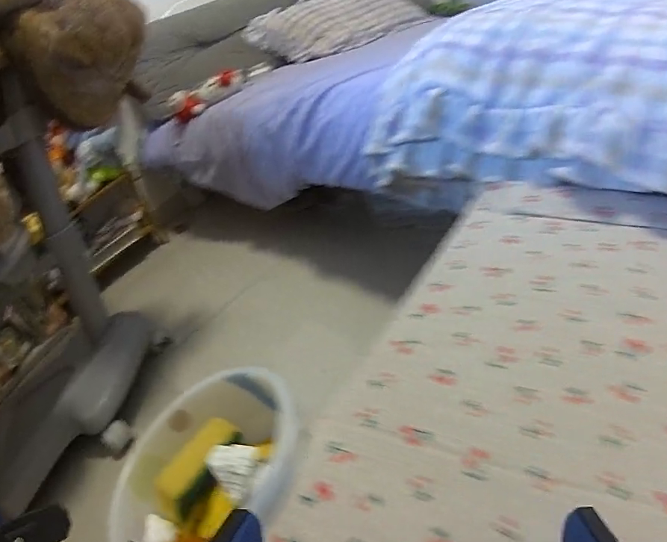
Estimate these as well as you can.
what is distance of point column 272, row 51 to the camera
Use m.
1.64
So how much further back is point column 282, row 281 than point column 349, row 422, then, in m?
0.82
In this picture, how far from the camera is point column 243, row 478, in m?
0.28
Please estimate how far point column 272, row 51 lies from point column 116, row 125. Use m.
0.67
